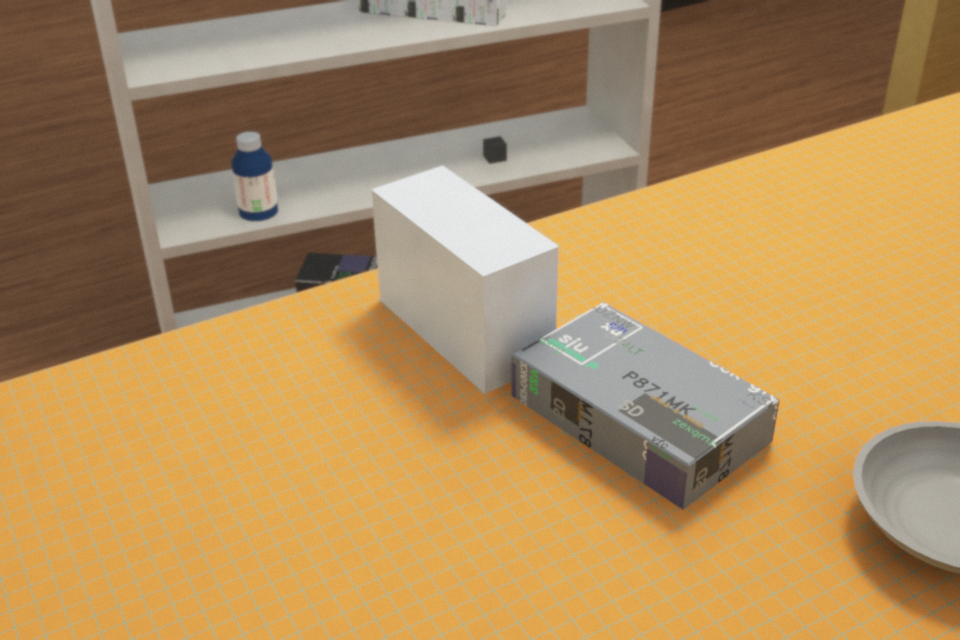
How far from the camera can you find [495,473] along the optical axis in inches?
18.30

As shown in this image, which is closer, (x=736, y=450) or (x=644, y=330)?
(x=736, y=450)

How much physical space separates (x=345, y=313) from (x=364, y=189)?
1086 millimetres

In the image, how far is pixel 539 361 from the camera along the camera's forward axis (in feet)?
1.591

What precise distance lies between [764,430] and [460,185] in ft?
0.572

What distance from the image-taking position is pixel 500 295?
0.482m

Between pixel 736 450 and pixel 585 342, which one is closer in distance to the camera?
pixel 736 450

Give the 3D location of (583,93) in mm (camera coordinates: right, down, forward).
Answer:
(216, -473, 2435)

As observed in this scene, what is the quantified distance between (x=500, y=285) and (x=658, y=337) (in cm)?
7.4

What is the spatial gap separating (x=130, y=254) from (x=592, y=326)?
157.4 cm

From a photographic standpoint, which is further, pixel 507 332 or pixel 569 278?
pixel 569 278

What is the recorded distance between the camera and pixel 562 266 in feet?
1.928

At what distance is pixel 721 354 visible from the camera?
1.727ft

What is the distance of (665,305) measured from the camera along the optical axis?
558 millimetres

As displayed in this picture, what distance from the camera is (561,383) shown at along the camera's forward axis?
47.3cm

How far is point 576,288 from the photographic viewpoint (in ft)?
1.874

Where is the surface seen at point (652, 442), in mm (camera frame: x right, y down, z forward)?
(66, 47, 443)
